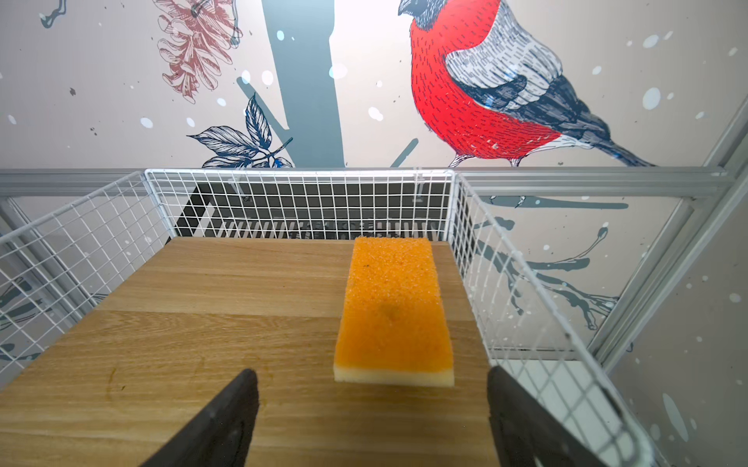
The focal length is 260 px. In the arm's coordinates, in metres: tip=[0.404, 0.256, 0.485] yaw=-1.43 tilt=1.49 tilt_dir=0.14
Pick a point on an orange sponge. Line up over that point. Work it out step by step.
Orange sponge: at (393, 347)
Going straight down, the gripper lands at: (368, 457)
Gap right in the picture ≈ 0.014 m
Gap up in the picture ≈ 0.040 m
Picture right, in the arm's axes = (cos(yaw), sin(yaw)) = (cos(-1.43), sin(-1.43)) = (0.140, -0.990)
Picture up, in the arm's axes = (-sin(yaw), cos(yaw)) = (0.990, 0.140)
Move = gap right · picture right + gap up · picture up = 0.014 · (0.140, -0.990) + 0.040 · (0.990, 0.140) = (0.042, -0.008) m
Goal = tip + move = (0.404, 0.256) + (0.042, -0.008) = (0.446, 0.248) m
Length of the move = √(0.042² + (-0.008)²) = 0.043 m
Lined up before the move (within 0.02 m)? 0.043 ≥ 0.02, so no
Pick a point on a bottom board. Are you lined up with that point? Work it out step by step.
Bottom board: at (227, 305)
Going straight down, the gripper lands at: (368, 457)
Gap right in the picture ≈ -0.109 m
Gap up in the picture ≈ 0.091 m
Picture right, in the arm's axes = (cos(yaw), sin(yaw)) = (cos(-1.43), sin(-1.43)) = (0.140, -0.990)
Picture up, in the arm's axes = (-sin(yaw), cos(yaw)) = (0.990, 0.140)
Move = gap right · picture right + gap up · picture up = -0.109 · (0.140, -0.990) + 0.091 · (0.990, 0.140) = (0.075, 0.121) m
Goal = tip + move = (0.404, 0.256) + (0.075, 0.121) = (0.479, 0.377) m
Length of the move = √(0.075² + 0.121²) = 0.142 m
Lined up (within 0.02 m)? 0.142 ≥ 0.02, so no
